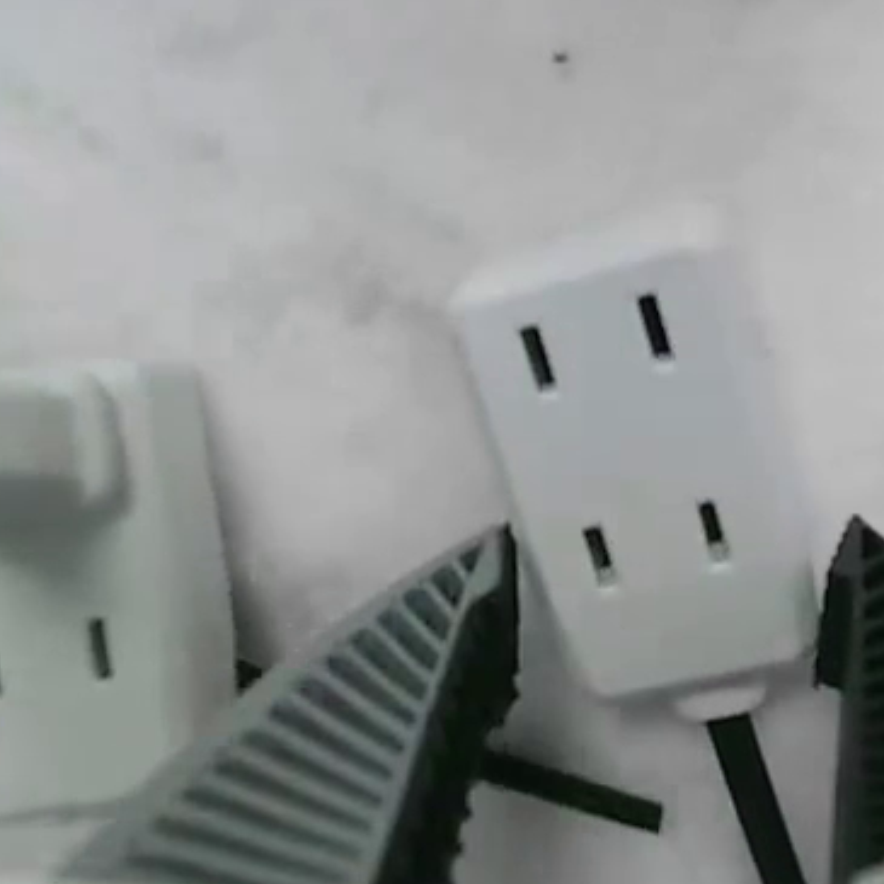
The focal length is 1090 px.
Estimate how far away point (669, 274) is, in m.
0.112
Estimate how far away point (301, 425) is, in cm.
13.8
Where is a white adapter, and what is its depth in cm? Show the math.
Pixel: (611, 345)
Edges: (517, 517), (781, 439)
Size in pixels = √((781 − 517)² + (517 − 439)²) = 275 px
Actual size ≈ 3.1 cm
Depth = focal length × actual size / size in pixels = 1090 × 3.1 / 275 = 12.3 cm
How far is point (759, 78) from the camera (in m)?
0.123
